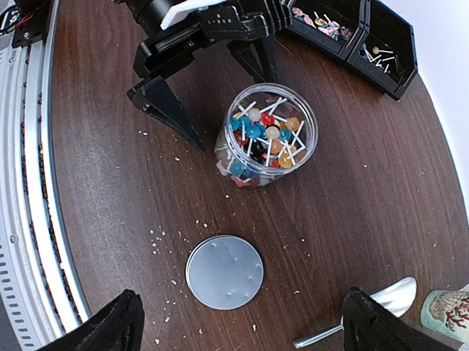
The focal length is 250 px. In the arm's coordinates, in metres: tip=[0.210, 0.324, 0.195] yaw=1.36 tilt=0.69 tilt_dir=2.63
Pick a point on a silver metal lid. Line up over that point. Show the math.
Silver metal lid: at (225, 267)
Going straight down, the gripper lands at: (204, 261)
Offset right in the image ≈ 0.023 m
Offset up in the image ≈ -0.007 m
Image right, in the arm's axes = (cos(yaw), sin(yaw)) = (cos(1.36), sin(1.36)) = (0.209, 0.978)
Image up, in the arm's axes = (-sin(yaw), cos(yaw)) = (-0.978, 0.209)
Move = offset right × image right + offset up × image up = 0.023 × (0.209, 0.978) + (-0.007) × (-0.978, 0.209) = (0.012, 0.021) m
Goal = tip + move = (0.210, 0.324) + (0.012, 0.021) = (0.222, 0.345) m
Length of the move = √(0.012² + 0.021²) = 0.024 m
Lined up already (within 0.02 m)? 0.024 ≥ 0.02, so no
